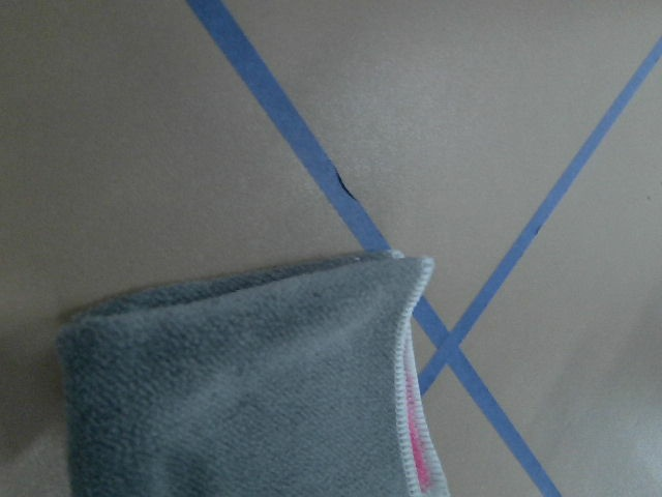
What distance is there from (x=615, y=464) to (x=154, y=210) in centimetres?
35.2

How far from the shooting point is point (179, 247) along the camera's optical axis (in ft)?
0.50

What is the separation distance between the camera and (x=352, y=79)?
0.18 metres

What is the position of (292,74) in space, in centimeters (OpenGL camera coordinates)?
(-1.3, 6.1, -16.7)

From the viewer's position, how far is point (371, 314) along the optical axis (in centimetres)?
18.0

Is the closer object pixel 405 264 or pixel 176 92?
pixel 176 92

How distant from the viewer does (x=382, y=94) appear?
0.19 meters

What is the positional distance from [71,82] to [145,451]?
107 millimetres

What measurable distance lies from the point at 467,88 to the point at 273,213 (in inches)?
4.31

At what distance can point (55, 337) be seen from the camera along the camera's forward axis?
0.14 m

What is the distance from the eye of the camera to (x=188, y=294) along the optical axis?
0.15m

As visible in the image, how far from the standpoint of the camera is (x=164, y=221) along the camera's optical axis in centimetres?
14.9

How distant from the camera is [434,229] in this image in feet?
0.70

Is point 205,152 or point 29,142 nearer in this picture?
point 29,142

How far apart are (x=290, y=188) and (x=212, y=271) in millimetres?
40

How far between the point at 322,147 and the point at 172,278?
2.78 inches

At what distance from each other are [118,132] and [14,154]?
2.7 cm

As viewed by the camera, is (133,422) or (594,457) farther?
(594,457)

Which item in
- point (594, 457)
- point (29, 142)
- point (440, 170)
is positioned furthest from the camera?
point (594, 457)

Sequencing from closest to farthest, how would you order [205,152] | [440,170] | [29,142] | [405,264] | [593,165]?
1. [29,142]
2. [205,152]
3. [405,264]
4. [440,170]
5. [593,165]

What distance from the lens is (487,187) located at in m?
0.23

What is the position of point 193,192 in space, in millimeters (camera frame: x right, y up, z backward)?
(-44, 19, -153)

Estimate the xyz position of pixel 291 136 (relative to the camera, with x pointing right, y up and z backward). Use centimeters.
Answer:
(-1.4, 4.0, -16.9)
